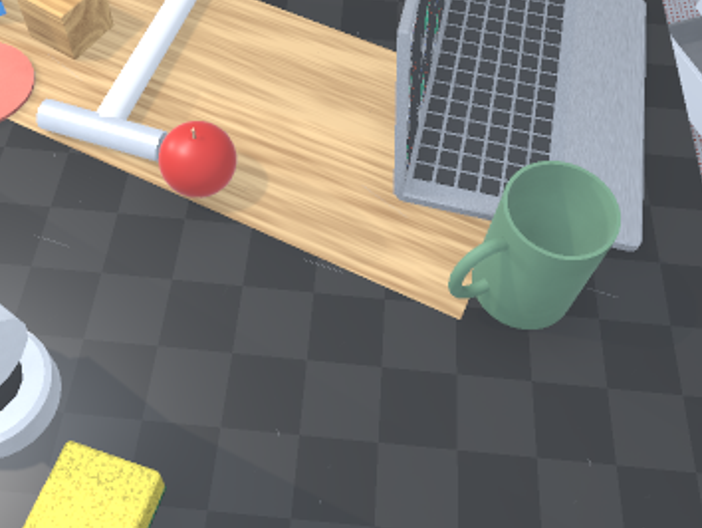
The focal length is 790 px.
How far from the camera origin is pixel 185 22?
29.64 inches

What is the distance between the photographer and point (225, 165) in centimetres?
62.4

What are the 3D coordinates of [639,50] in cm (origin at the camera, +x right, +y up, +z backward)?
(27.8, 20.5, -75.6)

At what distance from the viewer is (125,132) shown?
654 mm

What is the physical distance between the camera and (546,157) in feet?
2.249

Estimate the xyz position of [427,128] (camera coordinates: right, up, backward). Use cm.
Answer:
(6.7, 12.0, -69.4)

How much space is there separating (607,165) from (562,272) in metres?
0.190

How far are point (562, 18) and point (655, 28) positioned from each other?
0.327 feet

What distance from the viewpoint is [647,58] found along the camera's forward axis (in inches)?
30.28

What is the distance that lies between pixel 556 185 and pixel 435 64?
209mm

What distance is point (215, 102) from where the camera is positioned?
70.8 cm

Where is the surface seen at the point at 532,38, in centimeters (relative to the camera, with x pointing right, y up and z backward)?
(17.5, 21.7, -75.4)

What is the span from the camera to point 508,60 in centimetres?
73.8

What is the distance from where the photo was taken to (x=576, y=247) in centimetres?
61.6

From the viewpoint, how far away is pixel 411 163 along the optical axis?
674 mm
